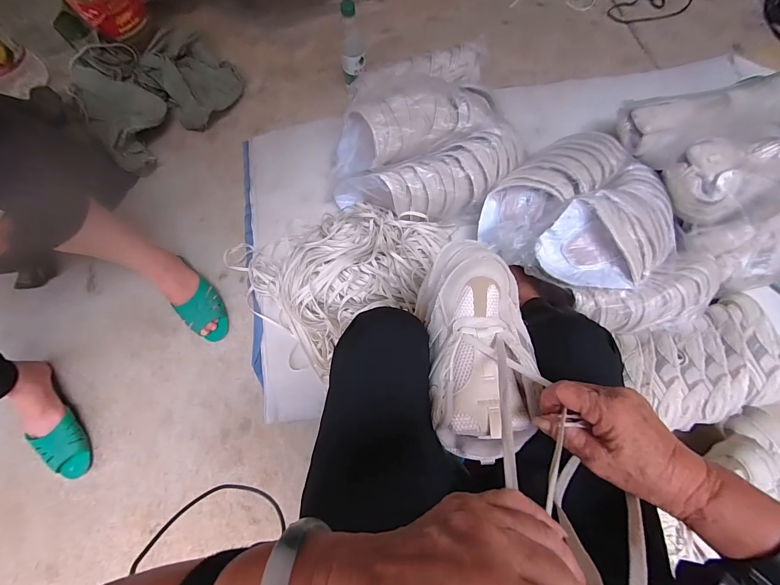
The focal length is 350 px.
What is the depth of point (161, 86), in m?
0.875
